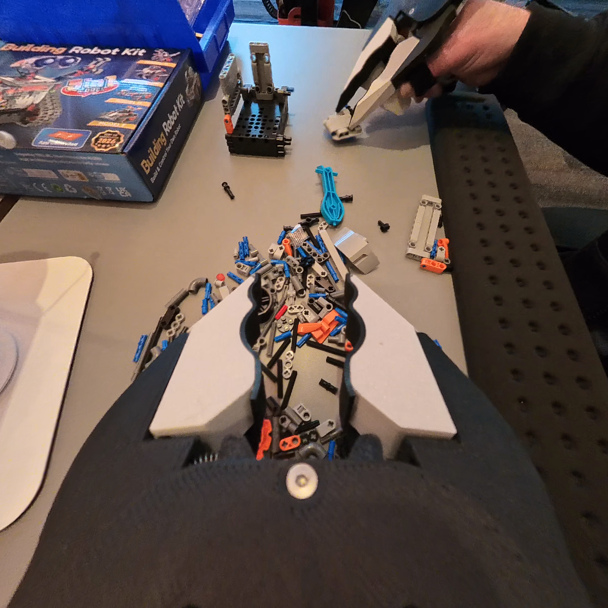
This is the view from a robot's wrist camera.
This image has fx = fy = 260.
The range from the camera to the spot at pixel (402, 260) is 26.7 centimeters.
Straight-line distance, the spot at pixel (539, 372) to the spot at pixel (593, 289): 11.4 centimeters.
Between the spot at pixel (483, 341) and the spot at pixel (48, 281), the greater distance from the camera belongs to the spot at pixel (48, 281).
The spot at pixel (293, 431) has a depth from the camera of 19.0 centimeters.
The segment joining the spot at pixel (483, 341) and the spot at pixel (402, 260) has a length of 10.4 centimeters.
